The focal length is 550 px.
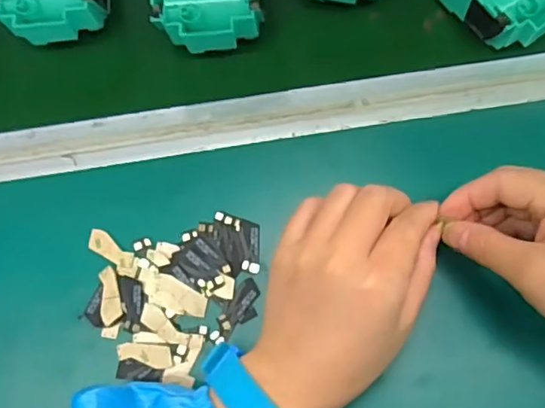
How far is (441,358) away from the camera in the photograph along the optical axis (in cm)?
33.9

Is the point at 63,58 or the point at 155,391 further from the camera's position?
the point at 63,58

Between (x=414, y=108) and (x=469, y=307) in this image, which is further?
(x=414, y=108)

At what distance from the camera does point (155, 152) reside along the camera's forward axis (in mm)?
403

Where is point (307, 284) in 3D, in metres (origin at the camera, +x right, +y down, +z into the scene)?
(0.018, 0.041, 0.281)

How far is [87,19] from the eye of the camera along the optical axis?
41.0cm

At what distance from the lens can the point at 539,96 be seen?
0.383 m

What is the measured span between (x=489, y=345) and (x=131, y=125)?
288 mm

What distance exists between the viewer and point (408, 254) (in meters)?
0.282

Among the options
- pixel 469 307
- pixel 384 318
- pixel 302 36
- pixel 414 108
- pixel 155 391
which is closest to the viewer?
pixel 384 318

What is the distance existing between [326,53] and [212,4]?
90 mm

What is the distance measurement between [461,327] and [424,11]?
0.233 m

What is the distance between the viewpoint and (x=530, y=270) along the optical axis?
270 mm

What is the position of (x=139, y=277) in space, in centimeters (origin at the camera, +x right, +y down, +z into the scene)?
(-8.5, 4.8, 36.4)

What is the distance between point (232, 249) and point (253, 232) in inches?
0.72

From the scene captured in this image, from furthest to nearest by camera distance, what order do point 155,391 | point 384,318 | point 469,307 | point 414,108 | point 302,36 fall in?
point 302,36, point 414,108, point 469,307, point 155,391, point 384,318

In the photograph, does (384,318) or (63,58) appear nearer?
(384,318)

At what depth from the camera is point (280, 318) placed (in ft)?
0.974

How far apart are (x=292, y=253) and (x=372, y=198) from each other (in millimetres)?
51

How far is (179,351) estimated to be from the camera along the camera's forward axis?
0.350m

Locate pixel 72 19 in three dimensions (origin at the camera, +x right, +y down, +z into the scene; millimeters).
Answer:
(-136, -126, 404)

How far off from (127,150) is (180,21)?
0.096m

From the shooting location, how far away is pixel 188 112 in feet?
1.327
